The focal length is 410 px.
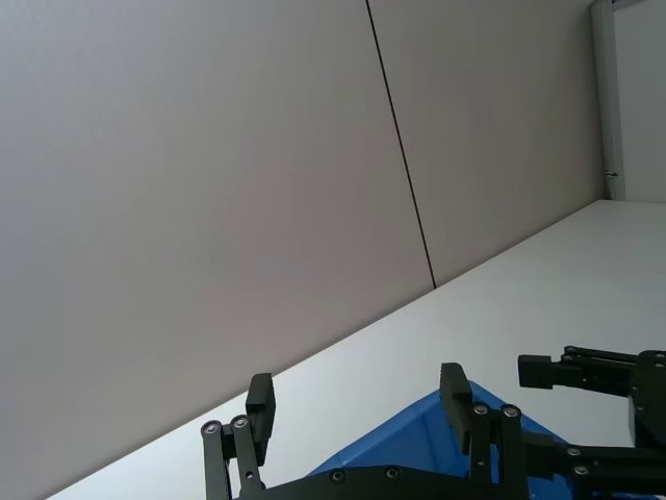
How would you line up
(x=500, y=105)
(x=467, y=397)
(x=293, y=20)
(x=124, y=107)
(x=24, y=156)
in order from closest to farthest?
(x=467, y=397) → (x=24, y=156) → (x=124, y=107) → (x=293, y=20) → (x=500, y=105)

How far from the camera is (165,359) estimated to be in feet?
1.557

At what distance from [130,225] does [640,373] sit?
0.447m

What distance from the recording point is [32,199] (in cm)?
39.5

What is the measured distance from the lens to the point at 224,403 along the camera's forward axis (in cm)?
51.8

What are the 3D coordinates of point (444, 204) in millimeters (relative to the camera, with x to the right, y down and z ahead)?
(173, -61, 643)

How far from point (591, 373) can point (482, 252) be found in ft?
1.605

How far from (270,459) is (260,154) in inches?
13.30

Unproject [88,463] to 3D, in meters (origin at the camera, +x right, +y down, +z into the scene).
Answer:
(-0.273, 0.243, 0.451)

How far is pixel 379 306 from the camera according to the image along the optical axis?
61.3 cm

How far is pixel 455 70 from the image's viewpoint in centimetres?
61.0

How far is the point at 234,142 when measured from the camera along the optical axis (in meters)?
0.482

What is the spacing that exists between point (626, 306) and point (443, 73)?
0.395 metres

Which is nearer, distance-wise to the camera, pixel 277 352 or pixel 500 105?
pixel 277 352

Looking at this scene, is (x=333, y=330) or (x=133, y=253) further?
(x=333, y=330)

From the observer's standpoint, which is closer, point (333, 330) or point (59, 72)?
point (59, 72)

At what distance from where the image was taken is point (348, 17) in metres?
0.529

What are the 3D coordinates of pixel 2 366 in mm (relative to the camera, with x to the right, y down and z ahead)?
(-327, 120, 399)

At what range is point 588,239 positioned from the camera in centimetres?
67.2

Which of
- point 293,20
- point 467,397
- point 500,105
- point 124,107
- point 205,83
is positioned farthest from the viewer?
point 500,105

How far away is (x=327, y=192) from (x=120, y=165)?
0.246 m

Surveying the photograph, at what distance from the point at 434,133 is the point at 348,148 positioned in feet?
0.489

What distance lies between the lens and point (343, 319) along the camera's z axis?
23.08 inches
